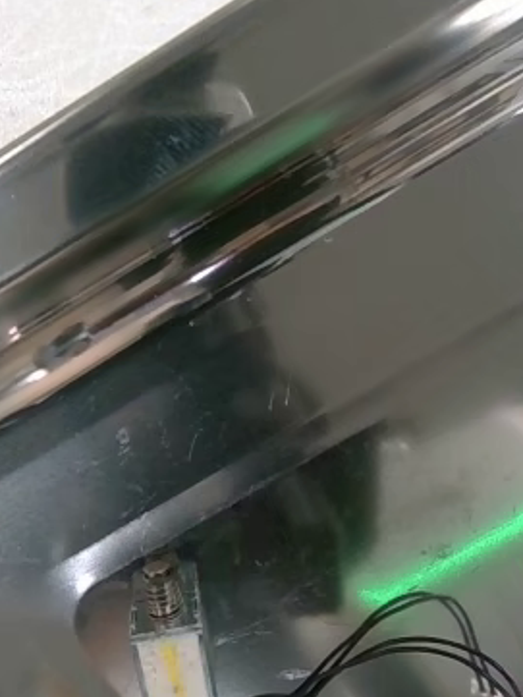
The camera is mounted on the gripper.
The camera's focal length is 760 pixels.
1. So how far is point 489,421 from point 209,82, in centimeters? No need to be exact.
7cm.
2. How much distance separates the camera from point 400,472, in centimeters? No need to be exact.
12cm.
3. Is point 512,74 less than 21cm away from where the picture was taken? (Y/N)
Y.
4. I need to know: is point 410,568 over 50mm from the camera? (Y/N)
Y.
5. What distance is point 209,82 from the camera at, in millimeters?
78mm.
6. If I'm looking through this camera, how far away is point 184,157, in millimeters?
79mm.
